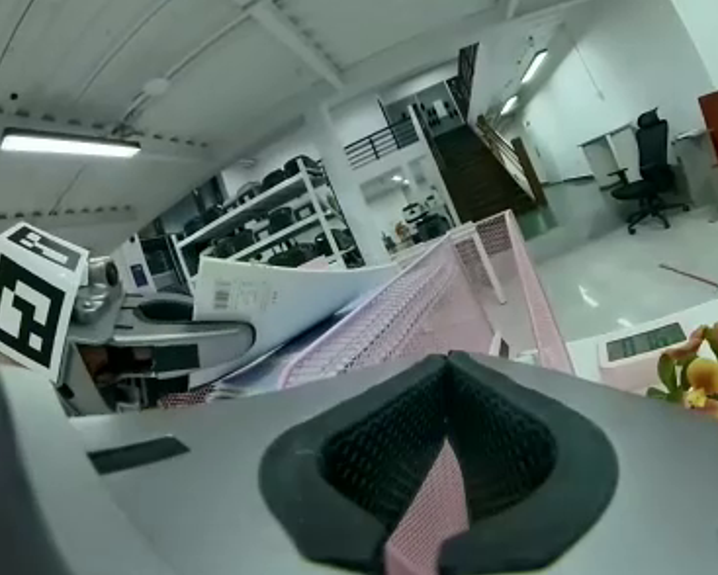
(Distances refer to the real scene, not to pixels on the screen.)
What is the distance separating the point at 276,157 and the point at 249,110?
2175 mm

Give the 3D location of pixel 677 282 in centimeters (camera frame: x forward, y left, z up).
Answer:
(117.6, -191.7, -11.6)

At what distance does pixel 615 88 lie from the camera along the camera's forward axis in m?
2.114

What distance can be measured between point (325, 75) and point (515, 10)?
221.7 centimetres

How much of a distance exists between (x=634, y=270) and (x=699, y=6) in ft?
8.675

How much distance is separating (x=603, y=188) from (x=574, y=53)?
2053 millimetres

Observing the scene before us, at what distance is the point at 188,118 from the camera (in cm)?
270.3

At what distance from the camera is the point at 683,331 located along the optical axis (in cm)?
24.6

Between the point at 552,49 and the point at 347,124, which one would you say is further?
the point at 347,124

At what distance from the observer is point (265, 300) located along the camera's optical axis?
27.0 cm

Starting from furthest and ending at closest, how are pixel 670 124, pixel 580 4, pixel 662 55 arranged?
pixel 580 4 > pixel 670 124 > pixel 662 55

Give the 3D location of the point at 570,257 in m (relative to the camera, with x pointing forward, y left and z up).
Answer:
(2.428, -2.055, 0.206)

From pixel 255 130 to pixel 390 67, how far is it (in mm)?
1754

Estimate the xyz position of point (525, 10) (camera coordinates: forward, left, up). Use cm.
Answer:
(189.5, -160.6, 293.2)

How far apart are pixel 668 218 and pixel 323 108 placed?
3.820 metres

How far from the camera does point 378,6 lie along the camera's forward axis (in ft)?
5.970

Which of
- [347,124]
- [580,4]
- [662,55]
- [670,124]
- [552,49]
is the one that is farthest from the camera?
[347,124]

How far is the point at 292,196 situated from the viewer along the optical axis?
3128mm

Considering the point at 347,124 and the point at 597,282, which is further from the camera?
the point at 347,124

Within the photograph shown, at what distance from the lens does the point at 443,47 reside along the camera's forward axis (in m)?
2.314

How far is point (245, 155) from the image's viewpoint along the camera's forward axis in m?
3.582

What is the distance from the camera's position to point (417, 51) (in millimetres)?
2419
